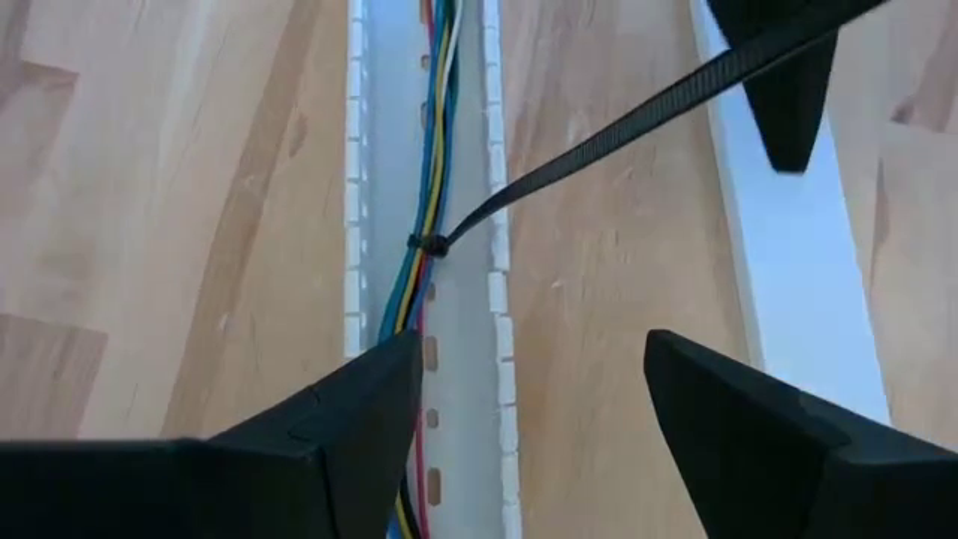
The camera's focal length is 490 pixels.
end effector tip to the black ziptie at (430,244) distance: 98 millimetres
